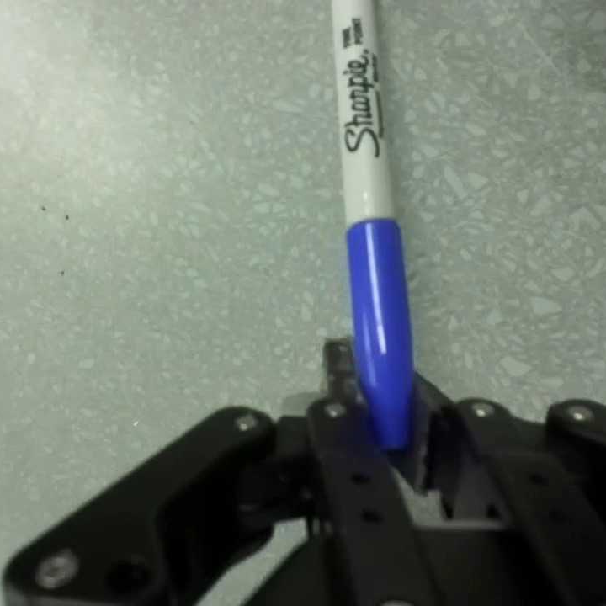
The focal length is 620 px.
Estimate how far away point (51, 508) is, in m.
0.334
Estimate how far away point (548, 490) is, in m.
0.094
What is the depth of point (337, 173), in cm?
19.2
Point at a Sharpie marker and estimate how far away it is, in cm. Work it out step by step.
Position in the image: (379, 314)
Endpoints: (347, 226), (396, 222)
Apparent span = √((396 − 347)² + (226 − 222)²) = 49 px
Physical span ≈ 1.2 cm
Depth = focal length × physical span / apparent span = 620 × 1.2 / 49 = 15.2 cm
